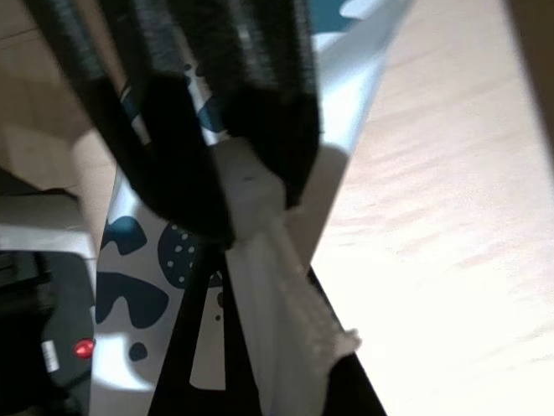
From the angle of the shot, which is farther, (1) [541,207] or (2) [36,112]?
(2) [36,112]

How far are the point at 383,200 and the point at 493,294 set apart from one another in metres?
0.060

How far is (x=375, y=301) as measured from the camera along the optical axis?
235 mm

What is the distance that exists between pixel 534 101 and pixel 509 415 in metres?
0.136

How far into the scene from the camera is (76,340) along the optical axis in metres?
0.773

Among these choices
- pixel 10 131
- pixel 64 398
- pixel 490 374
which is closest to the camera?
pixel 490 374

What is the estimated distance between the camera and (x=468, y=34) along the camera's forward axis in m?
0.263

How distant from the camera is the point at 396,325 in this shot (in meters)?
0.233

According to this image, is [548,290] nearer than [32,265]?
Yes

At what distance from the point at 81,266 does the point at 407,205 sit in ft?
2.055

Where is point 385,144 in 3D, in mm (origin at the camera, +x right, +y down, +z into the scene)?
(47, -28, 250)

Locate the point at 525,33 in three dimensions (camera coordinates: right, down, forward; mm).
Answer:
(110, -78, 266)

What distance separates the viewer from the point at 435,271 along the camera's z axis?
24.0cm

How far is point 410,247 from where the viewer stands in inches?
9.50

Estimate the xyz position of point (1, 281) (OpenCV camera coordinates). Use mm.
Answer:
(-432, 114, 789)

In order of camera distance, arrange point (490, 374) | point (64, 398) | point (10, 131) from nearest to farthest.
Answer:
point (490, 374), point (64, 398), point (10, 131)

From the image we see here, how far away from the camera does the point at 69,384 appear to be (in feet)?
2.502

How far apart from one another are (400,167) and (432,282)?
5.2cm

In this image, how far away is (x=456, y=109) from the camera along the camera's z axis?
0.256 metres

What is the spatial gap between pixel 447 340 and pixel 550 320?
1.71 inches

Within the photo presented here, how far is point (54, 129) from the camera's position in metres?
1.047

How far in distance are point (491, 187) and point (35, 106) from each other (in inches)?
39.62
